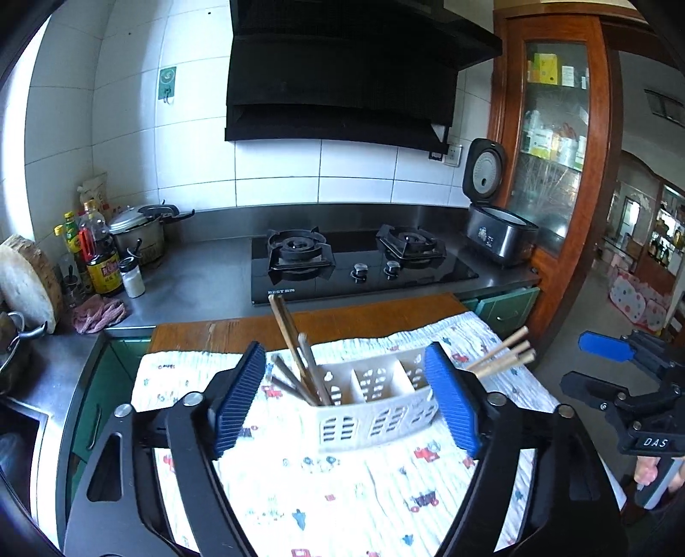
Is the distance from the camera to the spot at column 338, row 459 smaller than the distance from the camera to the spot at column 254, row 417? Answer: Yes
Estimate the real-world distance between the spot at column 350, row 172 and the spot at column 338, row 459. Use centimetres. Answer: They're about 98.5 centimeters apart.
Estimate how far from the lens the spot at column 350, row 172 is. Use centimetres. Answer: Its depth is about 101.6 centimeters.
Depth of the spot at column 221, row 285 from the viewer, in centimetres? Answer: It's roughly 69.2 centimeters from the lens.
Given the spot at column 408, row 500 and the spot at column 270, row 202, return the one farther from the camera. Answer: The spot at column 270, row 202, by depth.
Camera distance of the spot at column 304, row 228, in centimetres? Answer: It's roughly 104.9 centimeters from the lens.
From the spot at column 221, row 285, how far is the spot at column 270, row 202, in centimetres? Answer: Approximately 43.5 centimeters.
